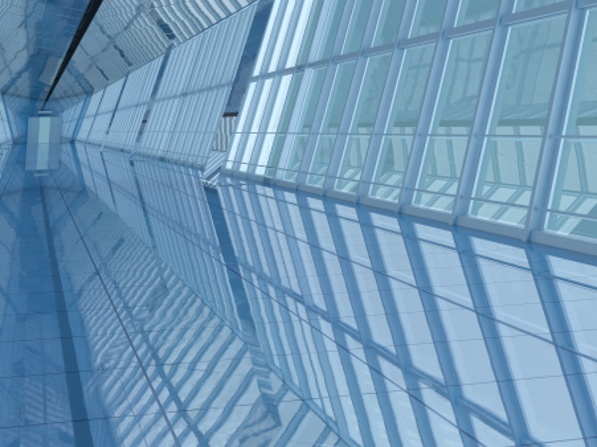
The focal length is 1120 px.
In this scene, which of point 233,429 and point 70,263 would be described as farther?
point 70,263

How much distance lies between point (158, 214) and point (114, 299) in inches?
298

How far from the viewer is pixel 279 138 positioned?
3971cm

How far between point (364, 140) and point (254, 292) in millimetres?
25036

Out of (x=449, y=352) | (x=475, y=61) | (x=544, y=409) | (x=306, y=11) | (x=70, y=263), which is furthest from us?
(x=475, y=61)

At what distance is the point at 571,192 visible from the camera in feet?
111

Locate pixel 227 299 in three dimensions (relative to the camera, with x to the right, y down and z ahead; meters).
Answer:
(-0.46, 0.45, 8.12)

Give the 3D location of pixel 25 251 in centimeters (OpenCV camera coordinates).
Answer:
(-255, 20, 1159)

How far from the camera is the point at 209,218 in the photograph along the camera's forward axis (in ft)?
48.9

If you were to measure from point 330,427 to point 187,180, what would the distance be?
20919 millimetres

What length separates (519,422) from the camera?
4.73 meters

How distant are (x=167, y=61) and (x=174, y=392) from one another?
121 ft

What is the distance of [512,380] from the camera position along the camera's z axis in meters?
5.44

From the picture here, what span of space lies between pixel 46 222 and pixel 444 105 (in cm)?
1869

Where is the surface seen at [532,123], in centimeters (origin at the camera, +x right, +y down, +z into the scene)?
(664, -262, 3283)

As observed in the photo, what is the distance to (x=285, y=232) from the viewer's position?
1284cm

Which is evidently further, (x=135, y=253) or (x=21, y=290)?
(x=135, y=253)

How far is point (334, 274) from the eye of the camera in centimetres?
922

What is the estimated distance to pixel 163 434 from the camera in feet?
15.7

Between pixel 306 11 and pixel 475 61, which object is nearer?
pixel 306 11

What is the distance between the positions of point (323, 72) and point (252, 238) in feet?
83.9

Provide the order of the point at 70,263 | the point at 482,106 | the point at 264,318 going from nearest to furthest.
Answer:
the point at 264,318, the point at 70,263, the point at 482,106

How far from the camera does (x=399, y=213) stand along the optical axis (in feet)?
48.9
